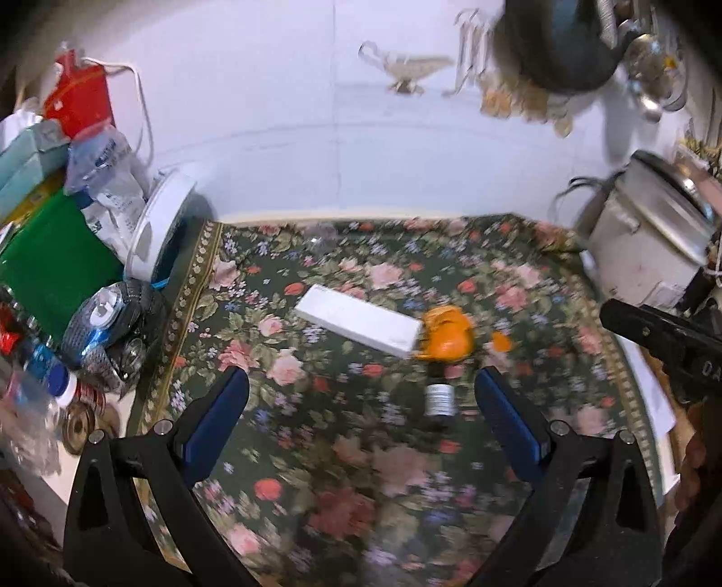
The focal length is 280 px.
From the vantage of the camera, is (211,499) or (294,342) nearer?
(211,499)

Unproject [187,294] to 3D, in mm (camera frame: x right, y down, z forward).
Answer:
(-254, 4, 347)

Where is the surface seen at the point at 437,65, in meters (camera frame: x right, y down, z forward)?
(0.104, -0.310, 0.277)

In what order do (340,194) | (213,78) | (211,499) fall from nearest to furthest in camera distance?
(211,499)
(213,78)
(340,194)

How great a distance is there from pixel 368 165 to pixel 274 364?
0.317m

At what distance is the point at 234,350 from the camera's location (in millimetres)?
324

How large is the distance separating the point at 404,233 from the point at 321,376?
0.285 meters

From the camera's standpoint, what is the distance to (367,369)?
31.2 cm

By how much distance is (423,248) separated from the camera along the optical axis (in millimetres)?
463

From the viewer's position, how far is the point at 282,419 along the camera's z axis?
267 millimetres

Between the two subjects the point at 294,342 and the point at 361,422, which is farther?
the point at 294,342

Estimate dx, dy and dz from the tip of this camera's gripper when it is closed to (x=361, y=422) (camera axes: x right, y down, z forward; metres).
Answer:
(0.000, 0.103, 0.137)

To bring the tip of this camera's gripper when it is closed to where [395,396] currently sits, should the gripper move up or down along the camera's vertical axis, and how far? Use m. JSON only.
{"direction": "down", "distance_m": 0.080}

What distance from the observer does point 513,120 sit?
325 millimetres

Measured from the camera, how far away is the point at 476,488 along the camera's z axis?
212 mm

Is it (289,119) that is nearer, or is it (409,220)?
(289,119)

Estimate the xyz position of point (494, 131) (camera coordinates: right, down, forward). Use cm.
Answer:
(20.8, -24.9, 34.5)

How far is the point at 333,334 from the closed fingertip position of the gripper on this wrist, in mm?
218

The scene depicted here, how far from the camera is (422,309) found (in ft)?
1.222

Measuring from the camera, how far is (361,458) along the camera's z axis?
0.790 ft

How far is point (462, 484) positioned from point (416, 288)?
10.67 inches

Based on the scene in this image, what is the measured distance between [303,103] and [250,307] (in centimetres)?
30.3

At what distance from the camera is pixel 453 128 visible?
348 millimetres

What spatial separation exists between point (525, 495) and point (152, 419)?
17.39 inches

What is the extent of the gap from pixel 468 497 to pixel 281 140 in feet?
1.693

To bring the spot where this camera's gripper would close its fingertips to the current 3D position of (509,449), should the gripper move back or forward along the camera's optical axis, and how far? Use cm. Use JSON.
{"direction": "back", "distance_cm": 5.6}

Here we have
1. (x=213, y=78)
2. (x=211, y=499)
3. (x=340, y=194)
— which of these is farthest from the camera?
(x=340, y=194)
